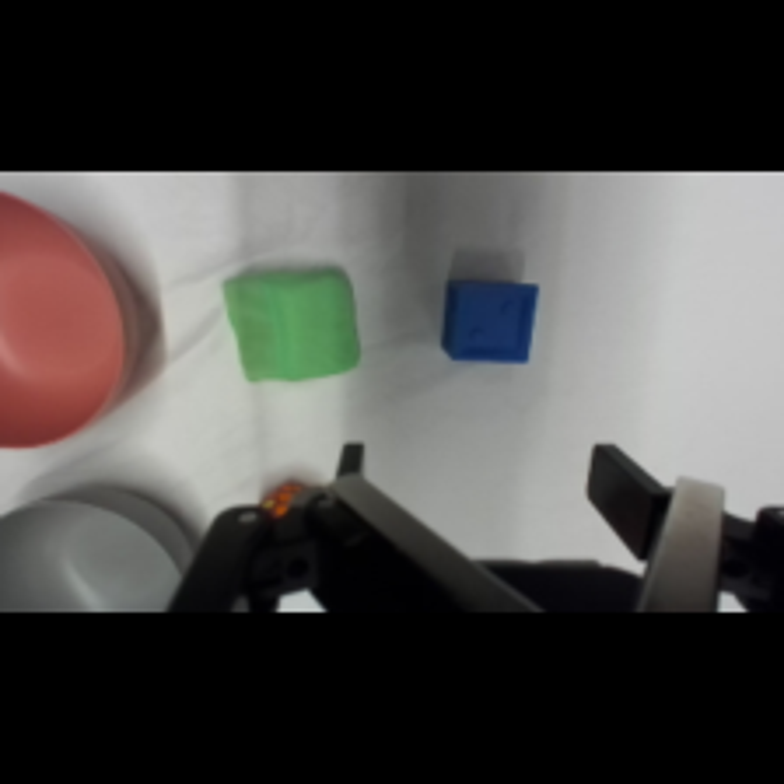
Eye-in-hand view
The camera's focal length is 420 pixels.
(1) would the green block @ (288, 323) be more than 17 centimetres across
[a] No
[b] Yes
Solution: [a] No
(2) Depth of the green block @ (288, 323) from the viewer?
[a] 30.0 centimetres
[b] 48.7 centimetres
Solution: [a] 30.0 centimetres
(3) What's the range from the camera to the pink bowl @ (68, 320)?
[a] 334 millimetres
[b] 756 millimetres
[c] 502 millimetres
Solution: [a] 334 millimetres
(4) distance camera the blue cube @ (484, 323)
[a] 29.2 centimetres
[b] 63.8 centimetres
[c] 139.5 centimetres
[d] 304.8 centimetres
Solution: [a] 29.2 centimetres
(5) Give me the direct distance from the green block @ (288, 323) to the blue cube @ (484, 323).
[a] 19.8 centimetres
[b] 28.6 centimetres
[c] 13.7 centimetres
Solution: [c] 13.7 centimetres
